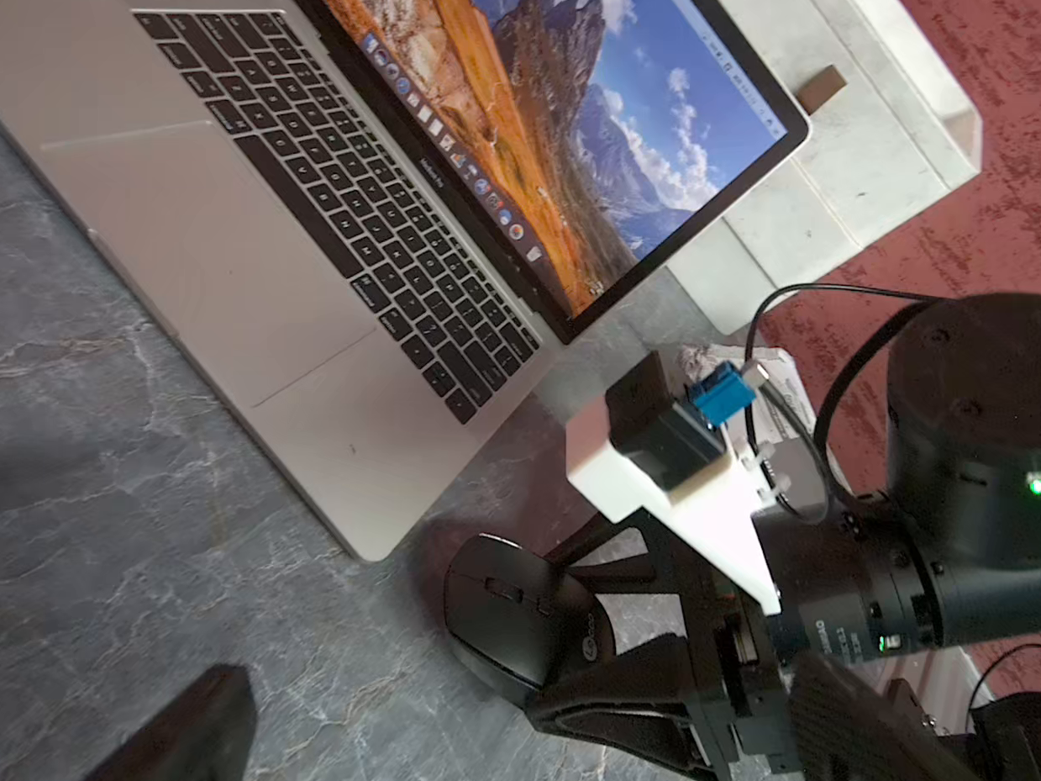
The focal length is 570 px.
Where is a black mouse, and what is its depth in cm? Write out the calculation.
Location: (531, 627)
Endpoints: (478, 675), (561, 571)
Apparent size = √((561 − 478)² + (675 − 571)²) = 133 px
Real size ≈ 5.8 cm
Depth = focal length × real size / apparent size = 570 × 5.8 / 133 = 24.9 cm
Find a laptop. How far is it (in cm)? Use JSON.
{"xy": [374, 171], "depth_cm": 36.7}
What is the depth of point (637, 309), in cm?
52.6
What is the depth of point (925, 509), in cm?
17.8
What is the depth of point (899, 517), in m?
0.202
